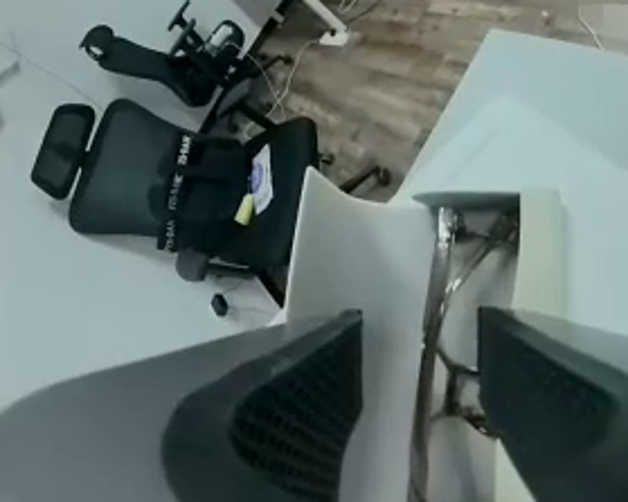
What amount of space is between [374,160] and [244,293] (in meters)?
0.840

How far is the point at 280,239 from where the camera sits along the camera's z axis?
114.8cm

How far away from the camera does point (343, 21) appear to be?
1.965m

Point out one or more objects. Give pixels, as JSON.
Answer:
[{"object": "glasses", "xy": [433, 343]}]

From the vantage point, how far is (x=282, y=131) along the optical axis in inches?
49.95

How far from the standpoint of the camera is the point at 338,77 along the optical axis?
73.53 inches

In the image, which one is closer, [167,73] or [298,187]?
[298,187]

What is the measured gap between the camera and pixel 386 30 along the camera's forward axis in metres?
1.667

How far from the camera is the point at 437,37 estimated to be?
4.569 ft

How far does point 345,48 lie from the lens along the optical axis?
1890 millimetres

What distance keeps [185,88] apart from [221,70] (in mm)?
274

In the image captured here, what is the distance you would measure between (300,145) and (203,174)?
38.4 centimetres

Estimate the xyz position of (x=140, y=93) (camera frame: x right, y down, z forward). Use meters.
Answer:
(-1.411, -1.118, 2.459)

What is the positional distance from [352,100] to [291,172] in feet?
2.726

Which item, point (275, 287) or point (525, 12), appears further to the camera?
point (275, 287)

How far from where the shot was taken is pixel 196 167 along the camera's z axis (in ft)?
4.213

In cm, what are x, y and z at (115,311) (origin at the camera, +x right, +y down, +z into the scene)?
(-60.1, 20.4, 106.2)

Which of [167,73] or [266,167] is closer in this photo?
[266,167]
